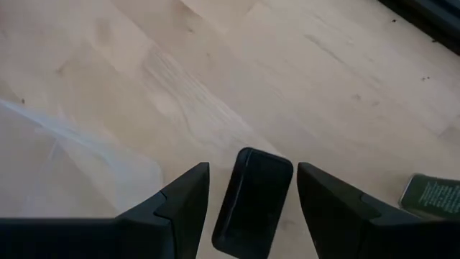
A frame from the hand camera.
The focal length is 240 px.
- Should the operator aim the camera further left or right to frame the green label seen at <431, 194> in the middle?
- Right
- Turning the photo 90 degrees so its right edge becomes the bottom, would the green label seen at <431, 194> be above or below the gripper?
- Below
